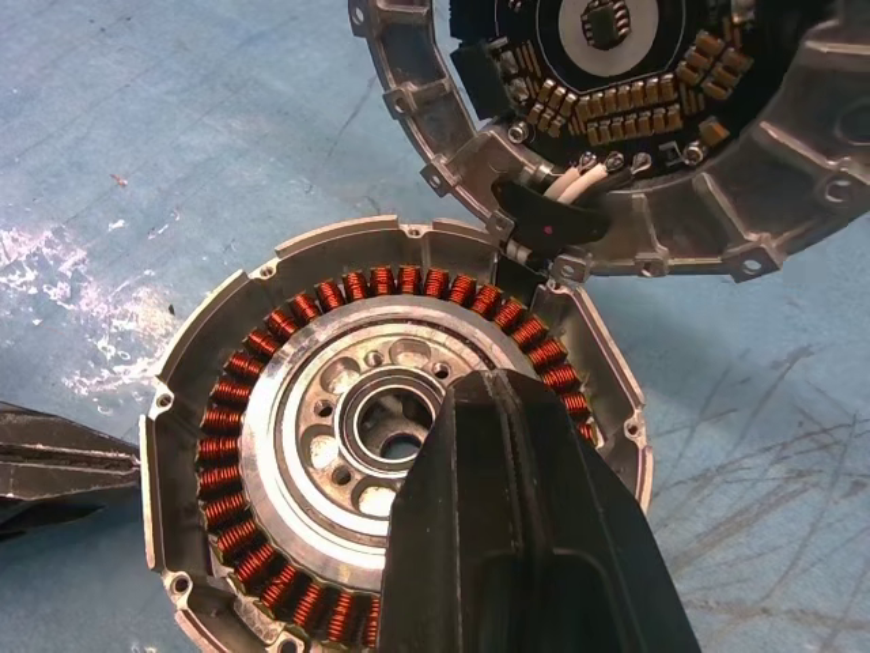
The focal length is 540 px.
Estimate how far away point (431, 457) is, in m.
0.073
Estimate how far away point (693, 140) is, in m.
0.088
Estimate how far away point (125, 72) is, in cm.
21.0
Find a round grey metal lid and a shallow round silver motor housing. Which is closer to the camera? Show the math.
Round grey metal lid: pixel (786, 182), depth ≈ 7.8 cm
Shallow round silver motor housing: pixel (269, 490), depth ≈ 10.6 cm
Depths: 7.8 < 10.6
Answer: round grey metal lid
